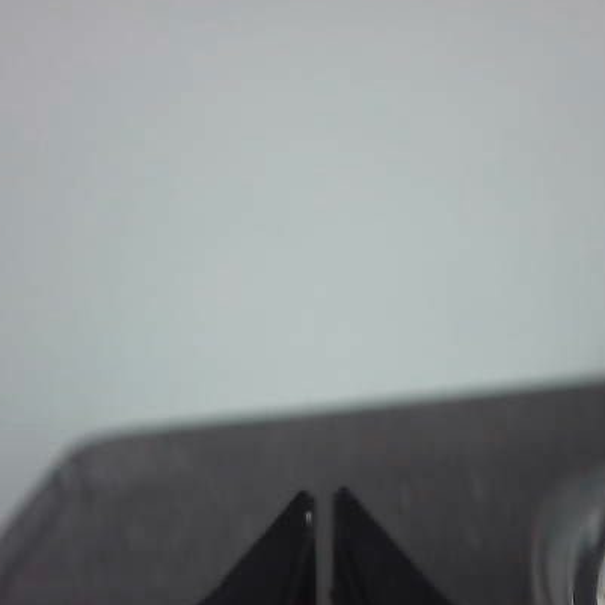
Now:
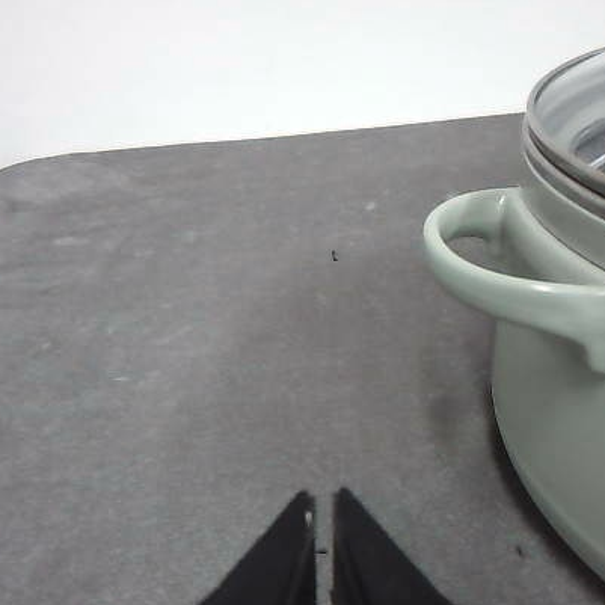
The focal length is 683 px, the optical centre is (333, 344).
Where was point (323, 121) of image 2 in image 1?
[358, 399]
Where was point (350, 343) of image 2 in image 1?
out of view
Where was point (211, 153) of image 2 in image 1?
[260, 430]
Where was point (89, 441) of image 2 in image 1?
out of view
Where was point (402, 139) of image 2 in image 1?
[429, 417]
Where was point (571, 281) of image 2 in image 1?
out of view
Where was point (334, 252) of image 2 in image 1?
hidden
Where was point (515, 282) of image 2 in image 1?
out of view
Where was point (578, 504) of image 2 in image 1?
out of view
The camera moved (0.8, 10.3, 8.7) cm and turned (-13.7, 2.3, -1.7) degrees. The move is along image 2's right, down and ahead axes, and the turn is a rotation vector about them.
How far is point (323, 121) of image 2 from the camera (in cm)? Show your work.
Same point in image 1: (358, 399)
Lens distortion: small
With the camera's turn undone = (358, 399) rotated by (13.7, -2.3, 1.7) degrees = (331, 235)
Shift in y = 235 - 121 = 114 px
Pixels from centre = 235 - 344 = -109 px
Depth = (focal length * move down - pixels from centre * move ahead) / shift = (683 * 10.3 - (-109) * 8.7) / 114 = (7034.9 - (-948.3)) / 114 = 7983.2 / 114 = 70.0 cm
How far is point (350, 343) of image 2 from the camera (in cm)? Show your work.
Same point in image 1: out of view, so can't triangulate
Depth ~ 38.4 cm
